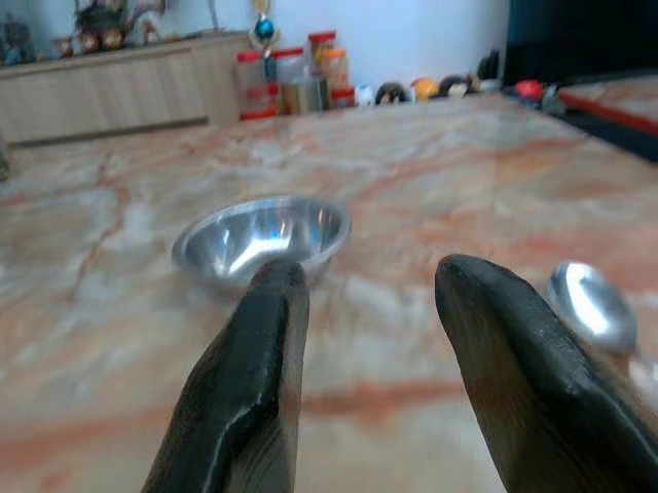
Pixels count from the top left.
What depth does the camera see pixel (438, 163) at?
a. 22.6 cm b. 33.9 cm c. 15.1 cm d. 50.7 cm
d.
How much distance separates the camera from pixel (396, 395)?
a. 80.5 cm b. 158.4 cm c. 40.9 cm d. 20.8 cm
d.
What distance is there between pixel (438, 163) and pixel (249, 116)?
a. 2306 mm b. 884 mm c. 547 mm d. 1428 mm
b.
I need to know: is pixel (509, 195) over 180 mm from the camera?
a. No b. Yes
b.
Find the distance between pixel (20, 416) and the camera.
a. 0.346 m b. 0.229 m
b.
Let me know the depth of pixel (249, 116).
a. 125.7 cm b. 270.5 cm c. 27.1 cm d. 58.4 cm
a.
